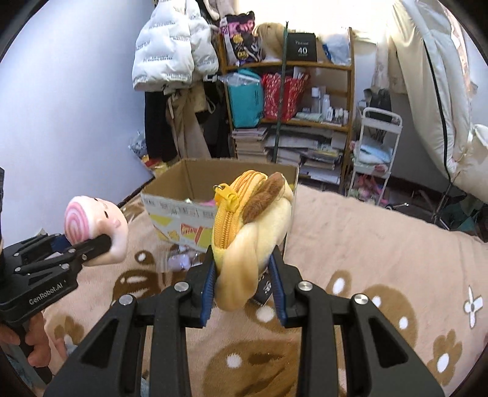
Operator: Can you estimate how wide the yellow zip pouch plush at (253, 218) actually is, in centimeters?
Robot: 4.1 cm.
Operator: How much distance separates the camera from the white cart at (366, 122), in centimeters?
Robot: 60.2 cm.
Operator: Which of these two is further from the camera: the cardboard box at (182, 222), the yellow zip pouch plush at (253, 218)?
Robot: The cardboard box.
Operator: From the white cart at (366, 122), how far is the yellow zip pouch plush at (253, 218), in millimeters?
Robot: 789 mm.
